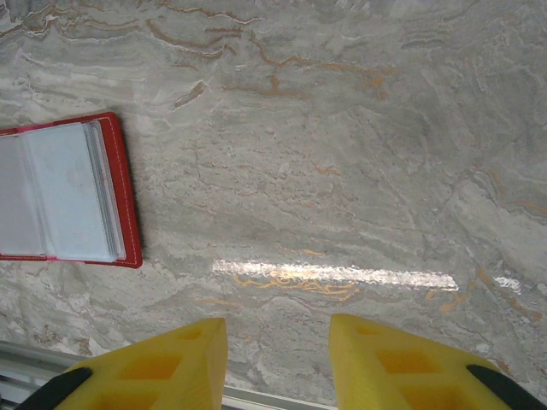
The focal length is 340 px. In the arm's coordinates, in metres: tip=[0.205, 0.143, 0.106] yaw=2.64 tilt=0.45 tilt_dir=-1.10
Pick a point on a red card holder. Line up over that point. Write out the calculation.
Red card holder: at (111, 128)
Spot straight below the gripper: (342, 238)
Offset right in the image ≈ -0.144 m
Offset up in the image ≈ 0.063 m
Image right, in the arm's axes = (cos(yaw), sin(yaw)) = (cos(2.64), sin(2.64)) = (-0.877, 0.481)
Image up, in the arm's axes = (-sin(yaw), cos(yaw)) = (-0.481, -0.877)
Move = offset right · image right + offset up · image up = -0.144 · (-0.877, 0.481) + 0.063 · (-0.481, -0.877) = (0.096, -0.125) m
Goal = tip + move = (0.205, 0.143) + (0.096, -0.125) = (0.301, 0.018) m
Length of the move = √(0.096² + (-0.125)²) = 0.158 m
Lined up to begin with (within 0.02 m)? 0.158 ≥ 0.02, so no
